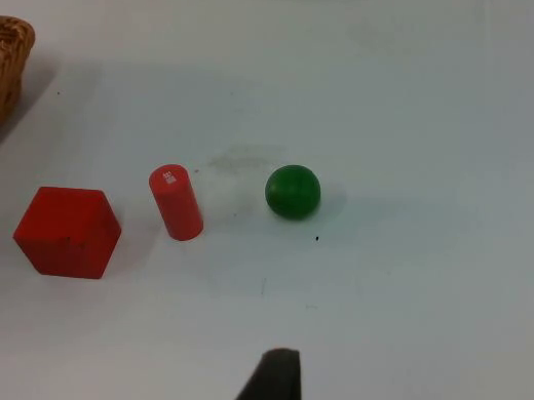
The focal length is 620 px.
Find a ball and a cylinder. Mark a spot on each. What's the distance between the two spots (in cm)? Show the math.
Ball: at (293, 192), depth ≈ 48.0 cm
Cylinder: at (178, 202), depth ≈ 45.9 cm
Offset in the image plane ≈ 8.3 cm
Depth offset = 48.0 - 45.9 = 2.1 cm
Distance = √(offset in the image plane² + depth offset²) = √(8.3² + 2.1²) = 8.6 cm
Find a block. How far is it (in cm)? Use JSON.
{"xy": [66, 231], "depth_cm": 43.8}
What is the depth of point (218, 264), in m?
0.476
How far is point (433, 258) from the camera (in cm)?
47.2
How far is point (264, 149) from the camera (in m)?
0.557
